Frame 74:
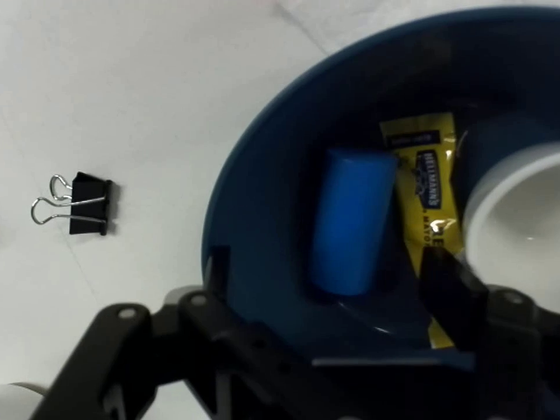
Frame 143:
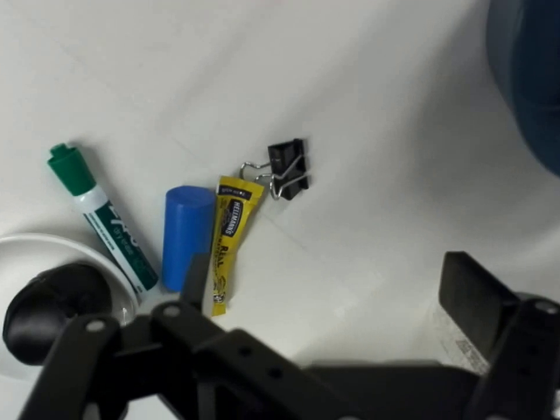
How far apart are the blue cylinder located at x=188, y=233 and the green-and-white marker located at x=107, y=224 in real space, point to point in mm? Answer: Roughly 49 millimeters.
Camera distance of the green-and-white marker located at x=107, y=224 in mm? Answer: Looks like 241 millimeters.
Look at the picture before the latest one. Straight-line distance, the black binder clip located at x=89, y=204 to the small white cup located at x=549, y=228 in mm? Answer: Roughly 223 millimeters in a straight line.
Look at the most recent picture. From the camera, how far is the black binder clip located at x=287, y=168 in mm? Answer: The camera is 253 millimeters from the black binder clip located at x=287, y=168.
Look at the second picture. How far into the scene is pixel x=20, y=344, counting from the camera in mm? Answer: 222 millimeters.
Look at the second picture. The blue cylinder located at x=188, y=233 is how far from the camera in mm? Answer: The blue cylinder located at x=188, y=233 sits about 239 millimeters away.
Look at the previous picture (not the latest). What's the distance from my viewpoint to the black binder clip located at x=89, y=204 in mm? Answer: 229 millimeters from the camera.
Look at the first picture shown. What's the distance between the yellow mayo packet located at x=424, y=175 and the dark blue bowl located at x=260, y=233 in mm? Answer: Estimated: 73 millimeters.
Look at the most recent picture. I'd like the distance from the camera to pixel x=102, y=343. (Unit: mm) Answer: Somewhere near 97 millimeters.
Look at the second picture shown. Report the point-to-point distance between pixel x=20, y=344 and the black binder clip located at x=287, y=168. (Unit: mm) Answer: Around 177 millimeters.
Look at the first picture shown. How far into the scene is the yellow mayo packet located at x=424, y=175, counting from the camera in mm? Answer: Depth: 183 millimeters.
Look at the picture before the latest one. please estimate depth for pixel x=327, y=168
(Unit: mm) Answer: It's about 177 millimeters away.
